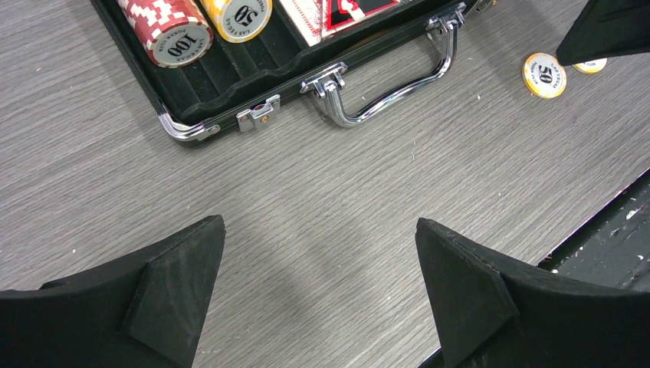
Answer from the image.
1. Estimate depth: the point at (x=26, y=21).
I'd estimate 210 mm.
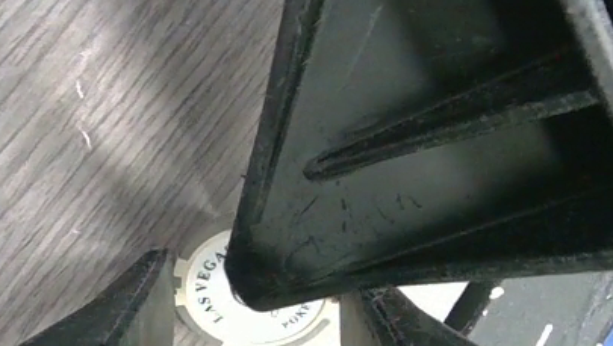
2. Estimate depth: the point at (x=485, y=67).
I'd estimate 95 mm.
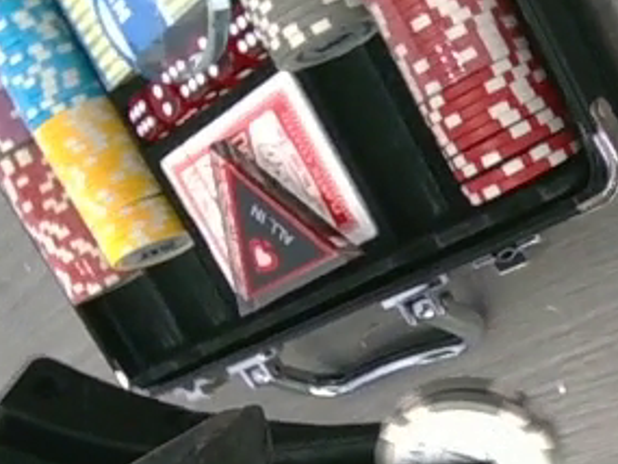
3. Estimate depth: the point at (x=272, y=3).
I'd estimate 299 mm.
